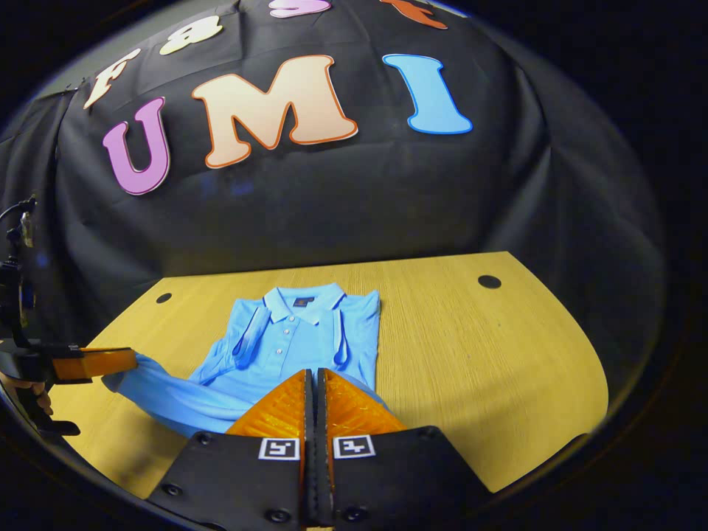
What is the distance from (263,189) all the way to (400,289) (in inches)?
15.13

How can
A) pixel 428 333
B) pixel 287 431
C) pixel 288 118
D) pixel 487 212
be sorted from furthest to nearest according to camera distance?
pixel 487 212, pixel 288 118, pixel 428 333, pixel 287 431

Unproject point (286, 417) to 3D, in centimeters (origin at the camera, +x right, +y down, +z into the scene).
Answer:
(-2.7, 7.7, 8.1)

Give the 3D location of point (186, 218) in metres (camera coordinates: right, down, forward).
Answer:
(-0.420, -0.142, 0.480)

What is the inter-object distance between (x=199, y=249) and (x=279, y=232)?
241 millimetres

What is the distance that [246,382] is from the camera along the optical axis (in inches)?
10.32

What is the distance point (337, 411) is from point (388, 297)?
1.175ft

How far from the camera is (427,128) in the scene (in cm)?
43.0

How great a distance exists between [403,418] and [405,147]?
21.57 inches

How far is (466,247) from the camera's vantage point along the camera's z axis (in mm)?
601

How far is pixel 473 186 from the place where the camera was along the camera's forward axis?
1.666 ft

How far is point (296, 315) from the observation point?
401mm

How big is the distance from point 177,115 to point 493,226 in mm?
883

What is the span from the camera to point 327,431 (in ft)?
0.243

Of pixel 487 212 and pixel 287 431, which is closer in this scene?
pixel 287 431

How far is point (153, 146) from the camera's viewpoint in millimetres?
341

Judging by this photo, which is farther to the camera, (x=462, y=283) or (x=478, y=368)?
(x=462, y=283)

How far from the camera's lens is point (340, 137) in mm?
434

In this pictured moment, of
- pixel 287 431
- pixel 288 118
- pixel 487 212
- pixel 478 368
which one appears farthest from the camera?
pixel 487 212

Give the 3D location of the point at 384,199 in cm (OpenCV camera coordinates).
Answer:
(7.3, -16.9, 51.5)

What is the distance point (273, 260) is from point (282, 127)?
0.373 meters

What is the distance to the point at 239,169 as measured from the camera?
44.3cm

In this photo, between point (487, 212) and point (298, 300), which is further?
point (487, 212)
